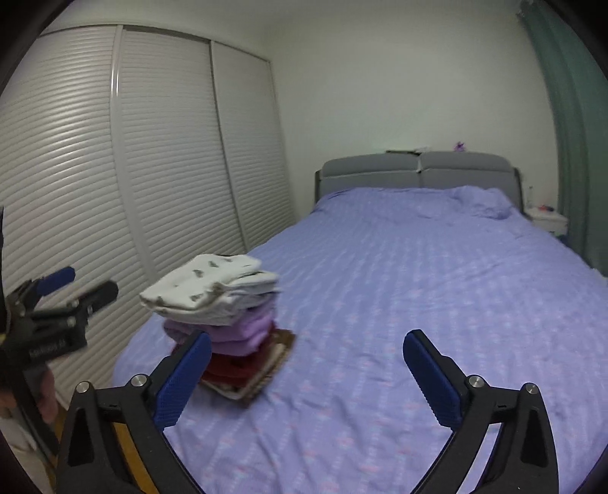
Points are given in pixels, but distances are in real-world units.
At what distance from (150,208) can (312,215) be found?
112.7cm

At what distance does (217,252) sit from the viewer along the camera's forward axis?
1673 millimetres

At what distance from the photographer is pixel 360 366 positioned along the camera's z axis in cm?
42.9

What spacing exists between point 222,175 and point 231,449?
5.770 ft

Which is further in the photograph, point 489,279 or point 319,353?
point 489,279

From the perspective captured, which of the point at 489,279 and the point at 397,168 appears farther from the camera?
the point at 397,168

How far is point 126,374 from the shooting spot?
456 millimetres

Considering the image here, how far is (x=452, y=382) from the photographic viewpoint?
6.6 centimetres

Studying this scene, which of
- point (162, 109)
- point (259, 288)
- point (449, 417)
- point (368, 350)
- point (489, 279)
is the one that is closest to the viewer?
point (449, 417)

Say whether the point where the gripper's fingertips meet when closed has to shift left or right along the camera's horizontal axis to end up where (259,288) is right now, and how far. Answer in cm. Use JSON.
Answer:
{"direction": "left", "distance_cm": 7.9}

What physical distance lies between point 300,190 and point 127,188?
1.836 metres

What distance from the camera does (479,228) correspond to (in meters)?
0.925

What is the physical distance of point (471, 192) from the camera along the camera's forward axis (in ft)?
3.879

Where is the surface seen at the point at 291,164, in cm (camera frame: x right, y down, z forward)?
(-16.1, -106.5, 241.7)

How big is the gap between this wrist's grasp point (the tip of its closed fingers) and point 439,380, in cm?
7.7

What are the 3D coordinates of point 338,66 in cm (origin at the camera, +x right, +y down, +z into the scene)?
(32.5, -195.6, 172.8)

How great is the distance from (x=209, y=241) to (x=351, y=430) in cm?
155.8

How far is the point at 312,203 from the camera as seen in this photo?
2.510 m

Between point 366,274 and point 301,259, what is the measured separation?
30.8cm

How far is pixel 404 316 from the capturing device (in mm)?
523

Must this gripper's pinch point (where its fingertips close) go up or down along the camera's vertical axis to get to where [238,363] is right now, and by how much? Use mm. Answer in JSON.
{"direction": "down", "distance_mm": 130}

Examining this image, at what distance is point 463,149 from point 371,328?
206.7cm

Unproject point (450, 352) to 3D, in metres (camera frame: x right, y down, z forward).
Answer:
(0.298, 0.187, 0.392)

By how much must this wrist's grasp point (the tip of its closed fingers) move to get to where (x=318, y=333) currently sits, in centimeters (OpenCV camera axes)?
(2.8, 13.3, 40.5)

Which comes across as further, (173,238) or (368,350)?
(173,238)

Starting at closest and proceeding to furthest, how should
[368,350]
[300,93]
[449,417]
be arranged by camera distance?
[449,417]
[368,350]
[300,93]

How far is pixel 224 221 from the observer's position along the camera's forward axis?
171.8 cm
